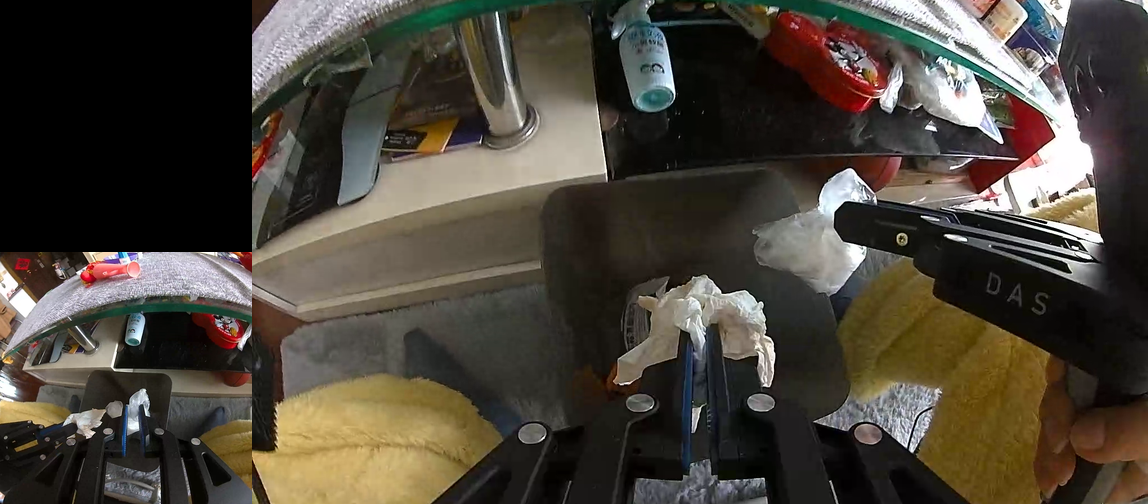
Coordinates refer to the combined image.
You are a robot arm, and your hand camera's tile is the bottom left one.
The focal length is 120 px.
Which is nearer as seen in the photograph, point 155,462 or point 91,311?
point 91,311

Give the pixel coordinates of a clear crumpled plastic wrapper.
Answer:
[138,399]

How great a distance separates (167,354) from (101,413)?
0.19 metres

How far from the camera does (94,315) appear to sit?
124mm

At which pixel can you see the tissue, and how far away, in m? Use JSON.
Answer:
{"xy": [85, 420], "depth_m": 0.148}

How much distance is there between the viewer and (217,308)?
0.250 feet

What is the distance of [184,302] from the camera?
0.286 ft

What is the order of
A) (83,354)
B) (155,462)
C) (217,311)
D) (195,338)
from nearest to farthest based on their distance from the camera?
(217,311), (155,462), (195,338), (83,354)

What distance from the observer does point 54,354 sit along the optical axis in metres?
0.37

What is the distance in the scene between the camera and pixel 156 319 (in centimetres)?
31.1

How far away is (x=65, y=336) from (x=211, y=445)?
54.3cm

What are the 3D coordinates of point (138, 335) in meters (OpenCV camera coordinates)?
(0.030, -0.100, 0.270)

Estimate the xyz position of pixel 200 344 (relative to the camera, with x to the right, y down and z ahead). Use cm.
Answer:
(17.9, -8.3, 24.3)

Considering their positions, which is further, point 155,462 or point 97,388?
point 97,388

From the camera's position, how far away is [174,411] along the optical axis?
39.8cm

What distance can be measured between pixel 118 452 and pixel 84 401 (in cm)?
21.9

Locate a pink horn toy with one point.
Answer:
(116, 269)

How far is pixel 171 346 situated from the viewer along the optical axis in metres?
0.27

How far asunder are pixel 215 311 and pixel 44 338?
2.072 feet

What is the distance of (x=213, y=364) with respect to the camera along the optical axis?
8.52 inches
